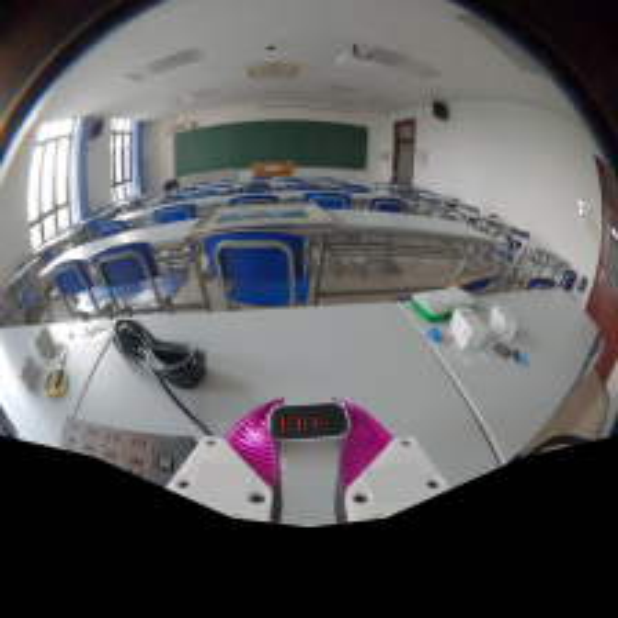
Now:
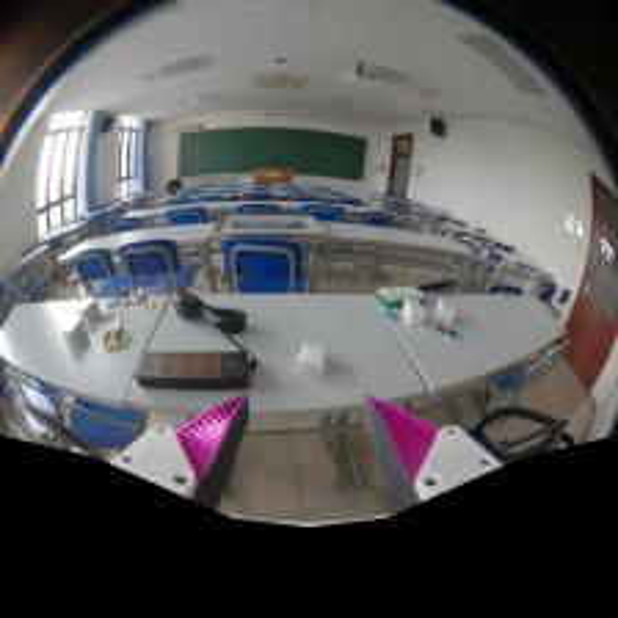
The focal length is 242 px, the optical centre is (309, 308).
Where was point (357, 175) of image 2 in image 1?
[360, 164]
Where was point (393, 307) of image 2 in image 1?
[437, 322]
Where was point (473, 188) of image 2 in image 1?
[482, 173]
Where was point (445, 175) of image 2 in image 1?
[452, 159]
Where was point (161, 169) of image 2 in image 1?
[157, 171]
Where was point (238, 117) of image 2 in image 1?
[233, 112]
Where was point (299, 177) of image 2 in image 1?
[300, 170]
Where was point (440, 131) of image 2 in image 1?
[442, 114]
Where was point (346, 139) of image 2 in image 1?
[346, 128]
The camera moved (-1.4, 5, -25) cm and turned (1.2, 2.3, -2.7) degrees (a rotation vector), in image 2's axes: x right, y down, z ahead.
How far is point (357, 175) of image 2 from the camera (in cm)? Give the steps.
Match in image 1: (360, 164)
Lens distortion: too large to triangulate
Depth by eye ≈ 644.7 cm
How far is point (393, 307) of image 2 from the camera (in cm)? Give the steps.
Match in image 1: (437, 322)
Lens distortion: too large to triangulate
Depth by eye ≈ 69.9 cm
